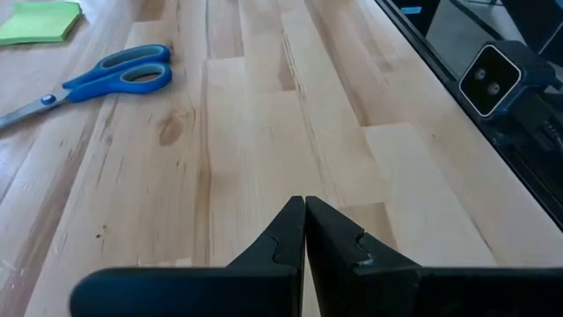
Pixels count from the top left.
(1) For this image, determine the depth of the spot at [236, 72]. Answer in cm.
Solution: 28.5 centimetres
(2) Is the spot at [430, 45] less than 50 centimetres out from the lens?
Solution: Yep
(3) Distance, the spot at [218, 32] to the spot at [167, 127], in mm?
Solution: 160 millimetres
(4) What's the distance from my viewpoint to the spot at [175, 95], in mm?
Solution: 264 millimetres
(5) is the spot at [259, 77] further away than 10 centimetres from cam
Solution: Yep
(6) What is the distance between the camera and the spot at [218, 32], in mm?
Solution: 336 millimetres
